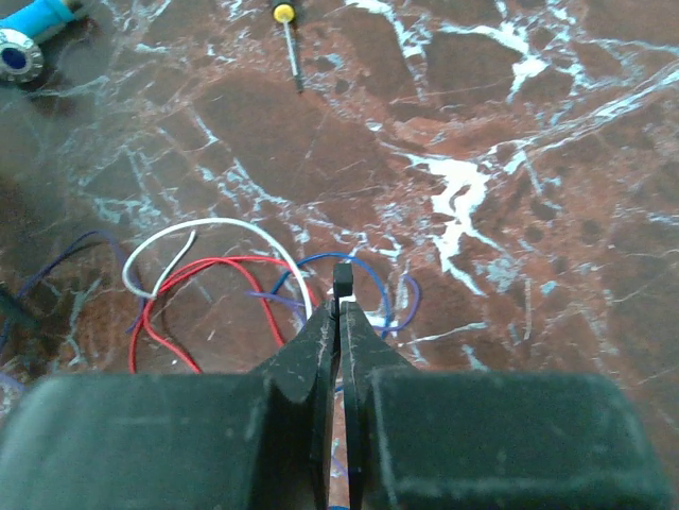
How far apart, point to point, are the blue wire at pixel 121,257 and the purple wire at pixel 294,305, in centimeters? 11.6 centimetres
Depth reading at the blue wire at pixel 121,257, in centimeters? 25.2 centimetres
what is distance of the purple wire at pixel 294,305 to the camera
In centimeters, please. 22.2 centimetres
